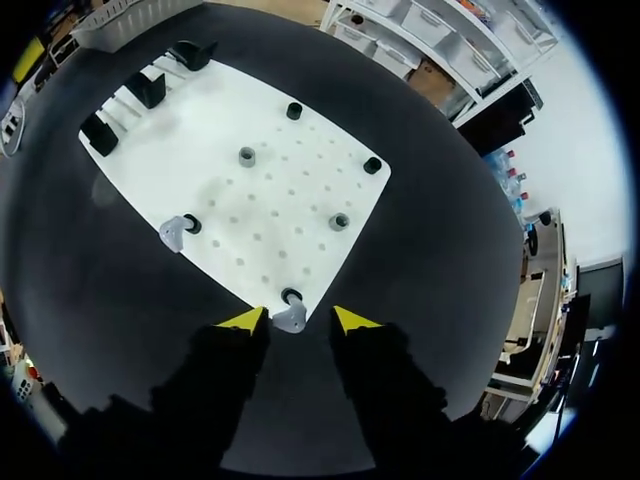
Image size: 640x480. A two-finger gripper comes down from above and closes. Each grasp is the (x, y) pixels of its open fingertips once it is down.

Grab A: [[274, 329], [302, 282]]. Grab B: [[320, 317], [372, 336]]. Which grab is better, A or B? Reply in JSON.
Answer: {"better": "A", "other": "misses"}

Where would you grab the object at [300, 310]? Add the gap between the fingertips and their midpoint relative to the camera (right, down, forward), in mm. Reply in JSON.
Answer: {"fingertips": [[261, 290], [314, 320]], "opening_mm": 40, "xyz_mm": [-12, 46, 128]}

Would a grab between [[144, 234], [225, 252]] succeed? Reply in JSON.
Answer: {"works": true}

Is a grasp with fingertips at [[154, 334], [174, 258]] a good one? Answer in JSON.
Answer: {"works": false, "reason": "misses"}

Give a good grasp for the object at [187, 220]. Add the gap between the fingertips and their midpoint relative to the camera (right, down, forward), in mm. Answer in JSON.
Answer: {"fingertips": [[172, 271], [199, 195]], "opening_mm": 53, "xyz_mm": [-78, 0, 120]}

